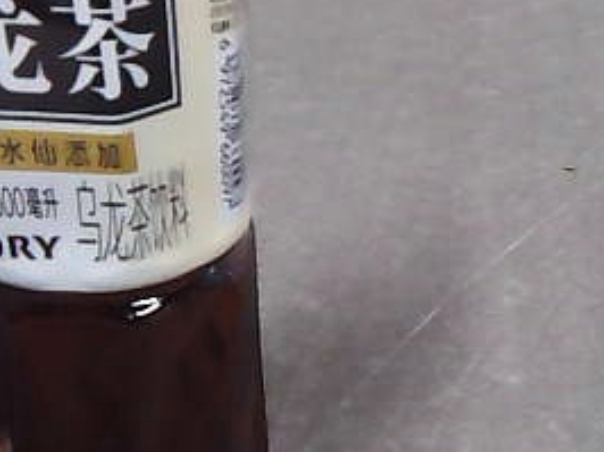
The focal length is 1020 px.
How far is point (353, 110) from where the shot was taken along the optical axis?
0.492m

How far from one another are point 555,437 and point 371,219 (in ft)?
0.440

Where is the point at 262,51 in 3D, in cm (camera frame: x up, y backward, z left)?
(9.2, -55.1, 2.0)

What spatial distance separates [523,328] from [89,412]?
0.584ft

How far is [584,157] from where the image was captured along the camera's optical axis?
0.450m

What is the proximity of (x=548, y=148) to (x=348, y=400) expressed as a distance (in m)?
0.196

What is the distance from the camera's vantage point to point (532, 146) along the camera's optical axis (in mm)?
461

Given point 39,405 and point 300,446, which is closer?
point 39,405

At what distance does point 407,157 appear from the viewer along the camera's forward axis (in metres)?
0.449

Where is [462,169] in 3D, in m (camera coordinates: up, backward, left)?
(0.025, -0.441, -0.069)

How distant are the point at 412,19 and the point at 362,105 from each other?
12.4cm

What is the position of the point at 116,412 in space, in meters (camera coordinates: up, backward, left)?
(-0.038, -0.212, 0.037)

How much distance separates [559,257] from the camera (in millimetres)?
382

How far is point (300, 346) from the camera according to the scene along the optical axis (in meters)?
0.337

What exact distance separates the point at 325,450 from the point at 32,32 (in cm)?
16.6

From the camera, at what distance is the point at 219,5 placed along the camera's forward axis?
0.596 ft

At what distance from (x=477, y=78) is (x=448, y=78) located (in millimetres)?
15

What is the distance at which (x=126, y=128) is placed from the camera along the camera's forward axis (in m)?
0.179

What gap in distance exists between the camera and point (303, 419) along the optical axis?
1.010 ft

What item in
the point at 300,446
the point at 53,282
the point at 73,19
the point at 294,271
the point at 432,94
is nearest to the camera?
the point at 73,19

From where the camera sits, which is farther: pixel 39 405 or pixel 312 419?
pixel 312 419

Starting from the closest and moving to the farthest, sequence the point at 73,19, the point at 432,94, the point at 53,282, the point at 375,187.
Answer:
the point at 73,19 < the point at 53,282 < the point at 375,187 < the point at 432,94

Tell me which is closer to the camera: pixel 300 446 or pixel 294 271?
pixel 300 446
